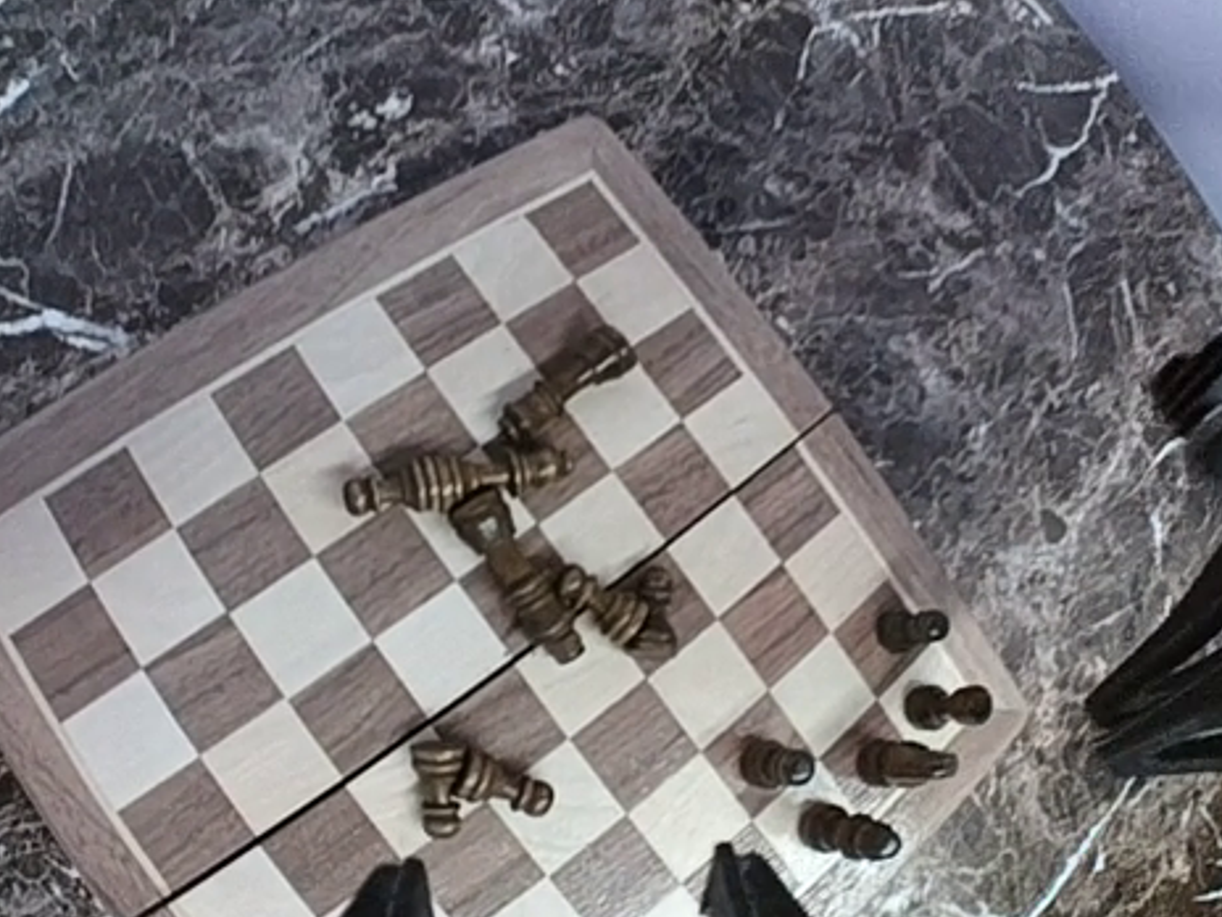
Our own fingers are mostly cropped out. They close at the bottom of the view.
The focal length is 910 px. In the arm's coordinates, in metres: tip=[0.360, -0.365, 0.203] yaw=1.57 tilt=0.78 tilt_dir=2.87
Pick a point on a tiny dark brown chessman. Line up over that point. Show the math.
Tiny dark brown chessman: at (930, 707)
Going straight down, the gripper lands at: (424, 794)
Offset right in the image ≈ 0.168 m
Offset up in the image ≈ 0.018 m
Image right, in the arm's axes = (cos(yaw), sin(yaw)) = (cos(1.57), sin(1.57)) = (0.001, 1.000)
Image up, in the arm's axes = (-sin(yaw), cos(yaw)) = (-1.000, 0.001)
Move = offset right * image right + offset up * image up = 0.168 * (0.001, 1.000) + 0.018 * (-1.000, 0.001) = (-0.018, 0.168) m
New position = tip + move = (0.360, -0.365) + (-0.018, 0.168) = (0.342, -0.197) m
Length of the move = sqrt((-0.018)^2 + 0.168^2) = 0.169 m
Lined up already (within 0.02 m)? 0.169 >= 0.02, so no
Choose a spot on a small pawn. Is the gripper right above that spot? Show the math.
Small pawn: at (902, 628)
Going straight down, the gripper lands at: (424, 794)
Offset right in the image ≈ 0.157 m
Offset up in the image ≈ 0.045 m
Image right, in the arm's axes = (cos(yaw), sin(yaw)) = (cos(1.57), sin(1.57)) = (0.001, 1.000)
Image up, in the arm's axes = (-sin(yaw), cos(yaw)) = (-1.000, 0.001)
Move = offset right * image right + offset up * image up = 0.157 * (0.001, 1.000) + 0.045 * (-1.000, 0.001) = (-0.045, 0.157) m
New position = tip + move = (0.360, -0.365) + (-0.045, 0.157) = (0.315, -0.208) m
Length of the move = sqrt((-0.045)^2 + 0.157^2) = 0.163 m
Lined up (within 0.02 m)? 0.163 >= 0.02, so no
